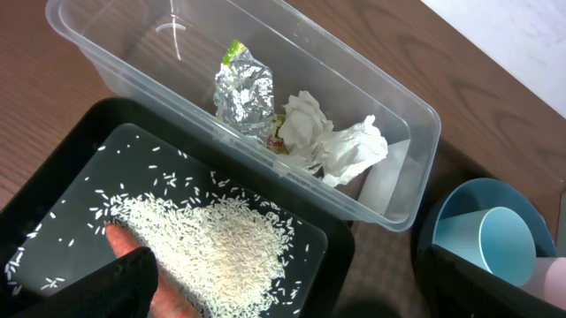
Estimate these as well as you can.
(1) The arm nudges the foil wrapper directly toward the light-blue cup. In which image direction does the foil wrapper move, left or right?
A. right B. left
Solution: A
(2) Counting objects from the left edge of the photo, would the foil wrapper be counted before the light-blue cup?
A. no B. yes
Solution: B
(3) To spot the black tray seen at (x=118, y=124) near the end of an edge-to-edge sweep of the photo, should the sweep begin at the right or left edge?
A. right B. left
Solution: A
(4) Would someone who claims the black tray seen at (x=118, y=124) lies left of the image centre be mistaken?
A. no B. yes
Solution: A
